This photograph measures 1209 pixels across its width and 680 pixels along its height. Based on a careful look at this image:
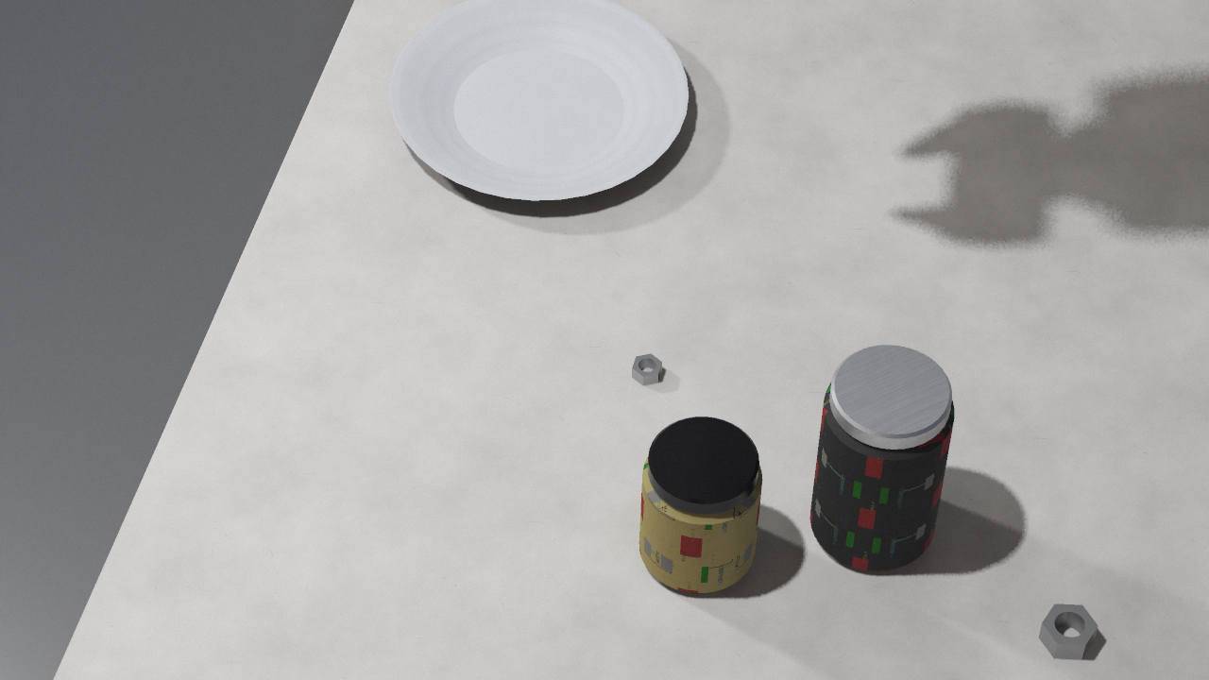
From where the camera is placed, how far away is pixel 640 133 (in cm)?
225.5

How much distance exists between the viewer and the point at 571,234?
2202 mm

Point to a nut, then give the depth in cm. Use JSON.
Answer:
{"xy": [1073, 620], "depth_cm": 197.8}

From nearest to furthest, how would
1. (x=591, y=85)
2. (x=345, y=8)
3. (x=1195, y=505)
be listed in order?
(x=1195, y=505) → (x=591, y=85) → (x=345, y=8)

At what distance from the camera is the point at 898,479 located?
6.323 feet

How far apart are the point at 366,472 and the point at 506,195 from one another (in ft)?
0.846

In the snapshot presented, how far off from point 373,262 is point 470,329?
96 mm

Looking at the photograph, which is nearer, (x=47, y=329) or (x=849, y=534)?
(x=849, y=534)

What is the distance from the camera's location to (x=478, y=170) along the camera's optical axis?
7.305ft

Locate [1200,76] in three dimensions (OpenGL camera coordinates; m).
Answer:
(0.462, 0.205, -2.322)

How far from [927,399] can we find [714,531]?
0.530 ft

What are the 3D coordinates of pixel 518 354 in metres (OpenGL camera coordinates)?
(-0.061, -0.010, -2.127)

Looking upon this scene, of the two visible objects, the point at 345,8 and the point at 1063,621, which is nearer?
the point at 1063,621

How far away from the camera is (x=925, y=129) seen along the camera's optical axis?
2279 millimetres

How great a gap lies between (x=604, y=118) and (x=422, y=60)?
0.148 m

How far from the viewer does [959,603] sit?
1.995 meters

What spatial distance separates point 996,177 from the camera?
2.248 meters

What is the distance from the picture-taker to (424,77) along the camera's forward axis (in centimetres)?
228.4
